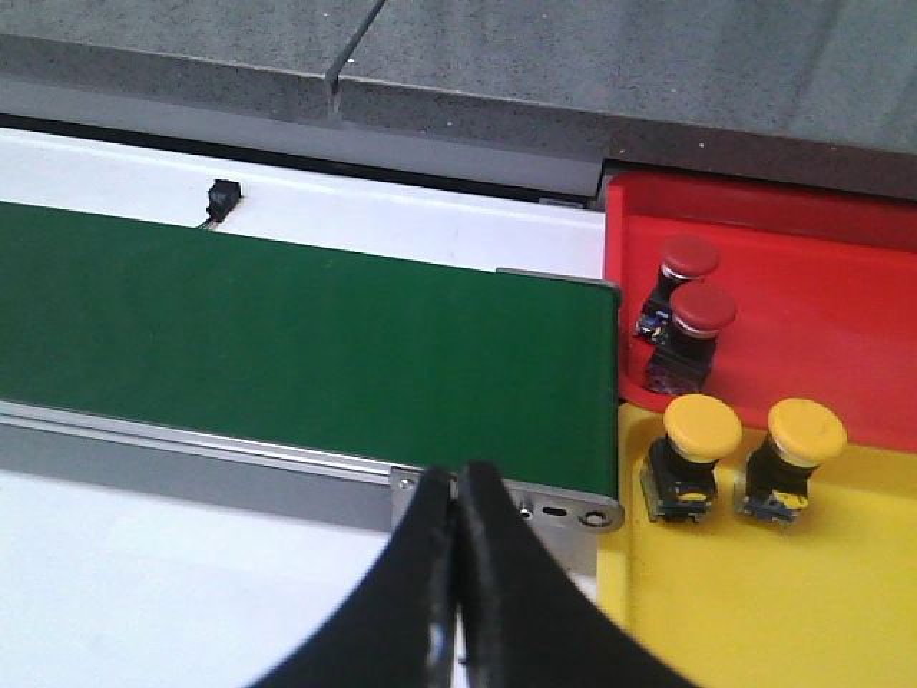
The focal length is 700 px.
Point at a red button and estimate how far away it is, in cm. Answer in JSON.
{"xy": [685, 254], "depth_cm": 44.7}
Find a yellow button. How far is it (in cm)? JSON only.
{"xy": [702, 426], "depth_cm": 35.4}
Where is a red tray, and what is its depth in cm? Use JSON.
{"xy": [817, 268], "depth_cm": 55.8}
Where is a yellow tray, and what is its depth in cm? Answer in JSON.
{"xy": [740, 601], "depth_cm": 36.9}
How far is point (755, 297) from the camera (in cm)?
53.2
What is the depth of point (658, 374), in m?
0.449
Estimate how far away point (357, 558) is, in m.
0.383
